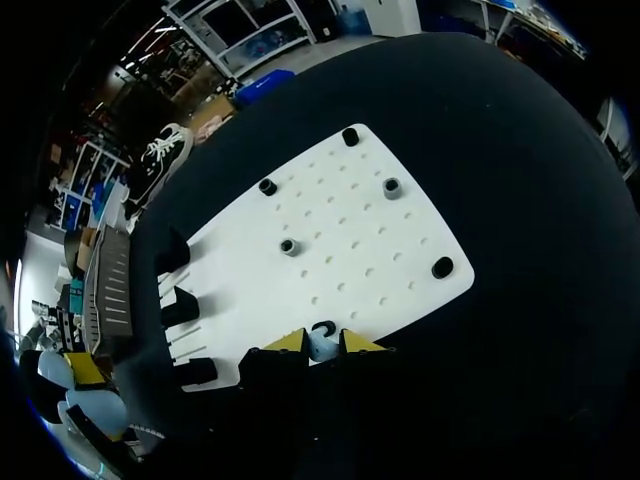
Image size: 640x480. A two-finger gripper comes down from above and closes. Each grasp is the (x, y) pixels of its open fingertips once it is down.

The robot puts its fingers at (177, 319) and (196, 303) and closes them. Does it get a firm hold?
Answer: No

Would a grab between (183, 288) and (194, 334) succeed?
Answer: Yes

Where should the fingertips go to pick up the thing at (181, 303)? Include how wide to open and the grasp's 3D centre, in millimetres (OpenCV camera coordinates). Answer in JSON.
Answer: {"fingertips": [[188, 283], [201, 327]], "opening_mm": 46, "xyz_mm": [-121, 50, 165]}

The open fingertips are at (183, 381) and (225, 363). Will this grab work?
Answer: Yes

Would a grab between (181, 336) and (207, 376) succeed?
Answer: No

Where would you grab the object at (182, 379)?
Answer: [[192, 350], [209, 393]]

